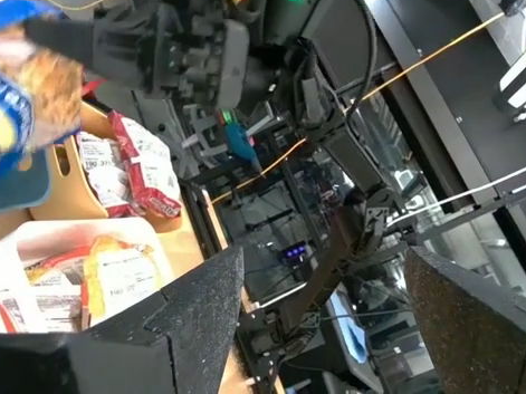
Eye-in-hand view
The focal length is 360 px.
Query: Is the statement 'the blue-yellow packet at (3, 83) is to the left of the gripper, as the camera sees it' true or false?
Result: True.
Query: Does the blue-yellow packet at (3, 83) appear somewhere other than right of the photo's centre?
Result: Yes.
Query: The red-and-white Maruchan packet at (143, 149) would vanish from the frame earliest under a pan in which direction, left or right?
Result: Right.
